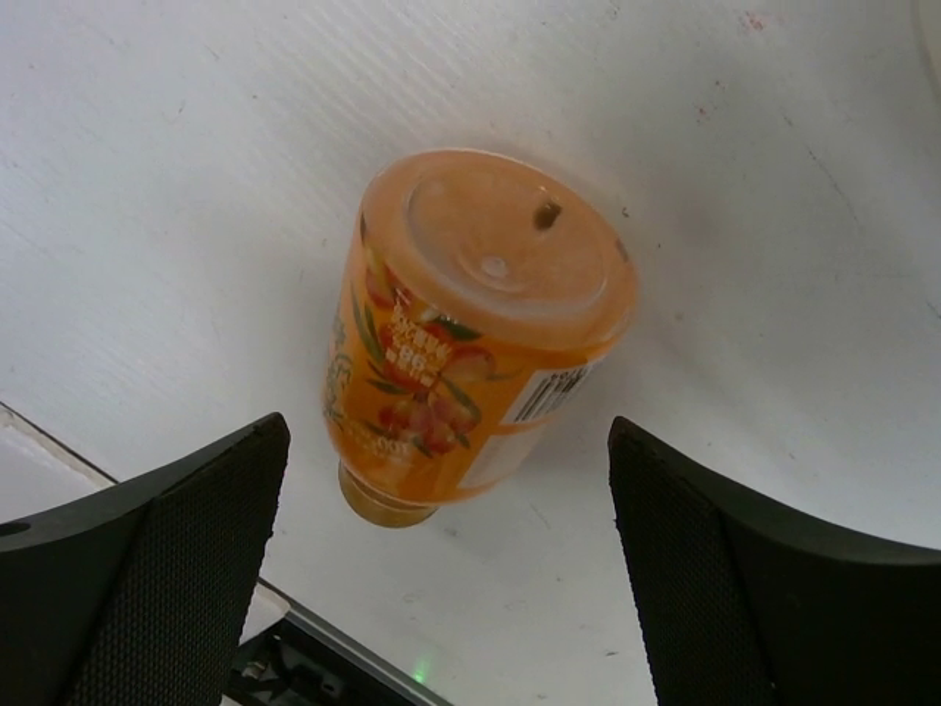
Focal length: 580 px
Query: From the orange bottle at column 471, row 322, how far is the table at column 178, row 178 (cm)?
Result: ~13cm
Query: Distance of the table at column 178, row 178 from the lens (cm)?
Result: ~18cm
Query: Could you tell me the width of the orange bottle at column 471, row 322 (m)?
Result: ~0.06m
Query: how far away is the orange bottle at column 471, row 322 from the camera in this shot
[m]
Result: ~0.10m
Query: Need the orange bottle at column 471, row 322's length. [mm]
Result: ~90mm
